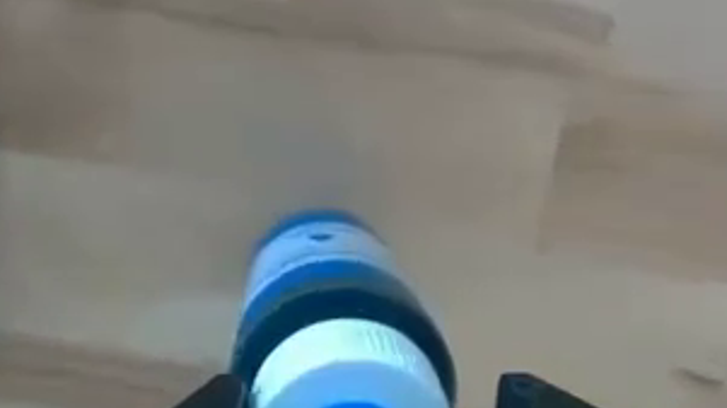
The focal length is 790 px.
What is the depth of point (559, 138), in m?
0.187
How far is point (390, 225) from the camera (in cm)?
19.0
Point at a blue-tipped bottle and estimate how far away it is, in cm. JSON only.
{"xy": [344, 360], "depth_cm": 9.6}
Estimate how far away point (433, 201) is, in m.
0.189
